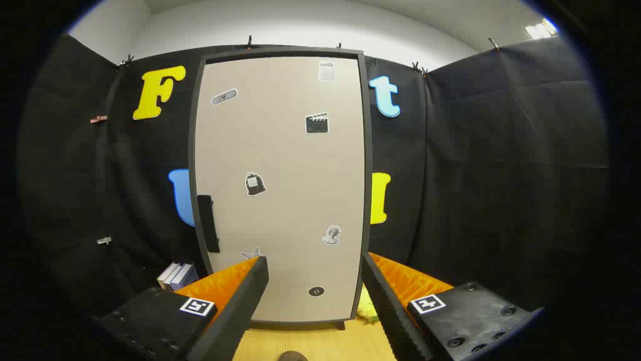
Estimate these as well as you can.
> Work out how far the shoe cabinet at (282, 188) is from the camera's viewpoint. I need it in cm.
roughly 39.3 cm
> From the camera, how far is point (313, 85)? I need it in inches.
roughly 15.2 in
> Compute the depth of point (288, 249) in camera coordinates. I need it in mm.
roughly 399 mm
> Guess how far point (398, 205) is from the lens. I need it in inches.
roughly 42.9 in
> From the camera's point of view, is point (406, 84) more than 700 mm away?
yes
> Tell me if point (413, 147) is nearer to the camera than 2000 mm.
yes
